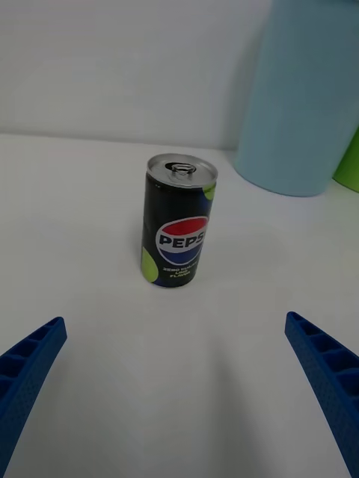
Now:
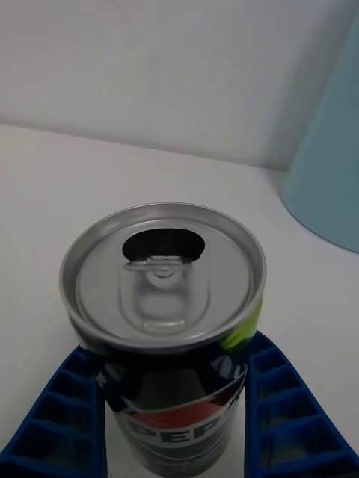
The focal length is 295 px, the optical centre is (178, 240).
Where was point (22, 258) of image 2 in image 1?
[74, 210]
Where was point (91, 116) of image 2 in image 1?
[92, 123]
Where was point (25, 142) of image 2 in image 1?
[46, 145]
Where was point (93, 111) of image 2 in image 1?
[94, 119]
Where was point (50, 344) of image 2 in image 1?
[107, 246]
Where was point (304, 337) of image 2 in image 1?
[249, 236]
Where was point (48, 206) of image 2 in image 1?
[79, 183]
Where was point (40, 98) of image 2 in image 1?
[53, 113]
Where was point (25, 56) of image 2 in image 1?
[42, 83]
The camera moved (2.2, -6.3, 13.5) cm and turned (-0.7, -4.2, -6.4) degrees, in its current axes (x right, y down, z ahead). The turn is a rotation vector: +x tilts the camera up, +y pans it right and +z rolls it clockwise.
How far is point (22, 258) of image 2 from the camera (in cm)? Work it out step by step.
In image 1: (74, 210)
Lens distortion: small
With the camera's turn undone = (74, 210) rotated by (0.7, 4.2, 6.4) degrees = (102, 197)
Shift in x = 102 - 22 = 80 px
Pixels from centre = 102 - 178 = -76 px
Depth = (focal length * move right - pixels from centre * move ahead) / shift = (295 * 2.2 - (-76) * 13.5) / 80 = (649 - (-1026)) / 80 = 1675 / 80 = 20.9 cm
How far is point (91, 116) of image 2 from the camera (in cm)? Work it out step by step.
In image 1: (92, 123)
Lens distortion: small
With the camera's turn undone = (92, 123) rotated by (0.7, 4.2, 6.4) degrees = (128, 113)
Shift in x = 128 - 91 = 37 px
Pixels from centre = 128 - 178 = -50 px
Depth = (focal length * move right - pixels from centre * move ahead) / shift = (295 * 2.2 - (-50) * 13.5) / 37 = (649 - (-675)) / 37 = 1324 / 37 = 35.8 cm
